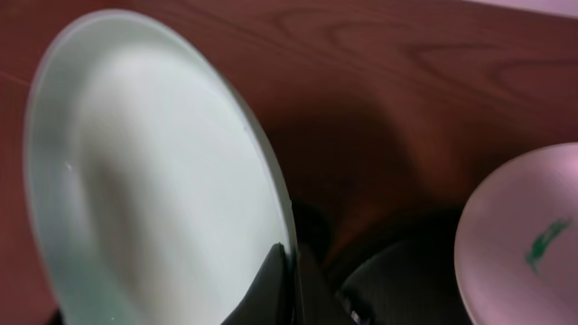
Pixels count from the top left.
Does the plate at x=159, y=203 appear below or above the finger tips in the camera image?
In the camera image, the plate at x=159, y=203 is above the finger tips.

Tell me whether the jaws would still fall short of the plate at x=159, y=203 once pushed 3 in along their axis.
Nope

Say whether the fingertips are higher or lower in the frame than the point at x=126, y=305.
In the frame, the fingertips appear higher than the point at x=126, y=305.

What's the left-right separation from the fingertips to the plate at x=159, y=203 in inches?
Something like 2.6 in left.

